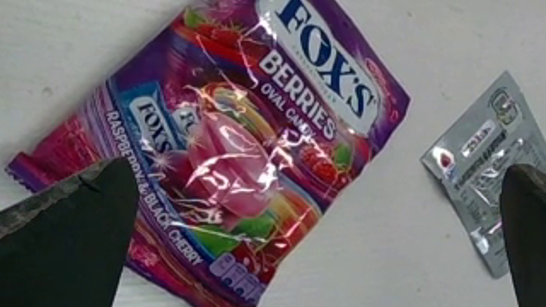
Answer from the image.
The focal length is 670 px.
measured fingertip distance to the purple candy bag at column 224, row 130 (cm) = 16
